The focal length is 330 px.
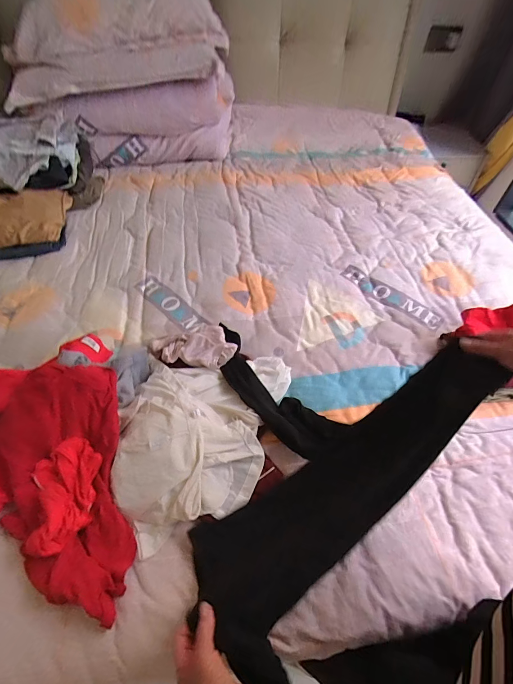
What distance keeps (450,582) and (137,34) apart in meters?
1.738

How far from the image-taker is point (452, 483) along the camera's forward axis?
584 mm

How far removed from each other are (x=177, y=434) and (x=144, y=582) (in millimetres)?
237

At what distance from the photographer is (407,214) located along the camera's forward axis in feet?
4.040

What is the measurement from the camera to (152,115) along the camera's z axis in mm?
1367

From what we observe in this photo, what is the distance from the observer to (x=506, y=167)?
1652mm

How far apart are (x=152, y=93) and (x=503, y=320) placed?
4.504 ft

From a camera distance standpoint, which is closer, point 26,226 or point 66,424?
point 66,424

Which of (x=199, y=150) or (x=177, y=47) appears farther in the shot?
(x=199, y=150)

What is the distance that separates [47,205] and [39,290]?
30.7cm

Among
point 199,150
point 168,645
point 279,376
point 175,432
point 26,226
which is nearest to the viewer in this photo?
point 168,645

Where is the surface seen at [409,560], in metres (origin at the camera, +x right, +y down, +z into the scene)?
(0.255, 0.364, 0.485)

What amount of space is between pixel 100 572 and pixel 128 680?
0.147 meters

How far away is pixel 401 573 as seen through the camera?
47.5 cm

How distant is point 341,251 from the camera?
1.068 m

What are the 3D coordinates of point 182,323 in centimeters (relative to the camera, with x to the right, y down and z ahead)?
(-18.7, -3.7, 85.8)

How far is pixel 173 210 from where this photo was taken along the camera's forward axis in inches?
48.34

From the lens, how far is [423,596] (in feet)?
1.497

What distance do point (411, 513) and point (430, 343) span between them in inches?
17.40

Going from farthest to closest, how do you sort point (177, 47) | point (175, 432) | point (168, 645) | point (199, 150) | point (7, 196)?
point (199, 150)
point (177, 47)
point (7, 196)
point (175, 432)
point (168, 645)

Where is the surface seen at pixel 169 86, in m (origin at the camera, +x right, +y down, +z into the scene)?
(-0.302, -0.887, 1.315)

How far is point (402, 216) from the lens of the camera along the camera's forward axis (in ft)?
4.009

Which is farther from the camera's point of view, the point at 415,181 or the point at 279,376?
the point at 415,181
